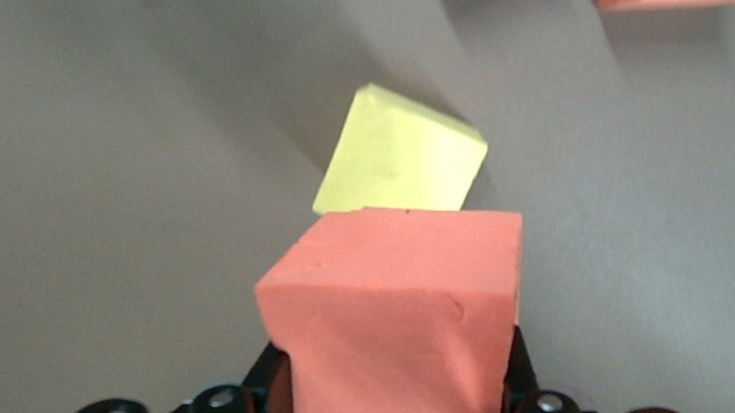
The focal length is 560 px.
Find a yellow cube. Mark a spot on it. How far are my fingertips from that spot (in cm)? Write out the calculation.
Where the fingertips would meet: at (400, 369), depth ≈ 16.4 cm
Yellow cube: at (404, 154), depth ≈ 25.1 cm
Forward = object depth − fingertip depth = 25.1 − 16.4 = 8.7 cm
Right of the fingertips ≈ -0.4 cm
Down from the fingertips ≈ -6.5 cm
Total distance = √(forward² + right² + down²) = √(8.7² + (-0.4)² + (-6.5)²) = 10.9 cm
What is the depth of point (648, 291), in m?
0.331
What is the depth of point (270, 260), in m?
0.321
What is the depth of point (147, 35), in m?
0.295
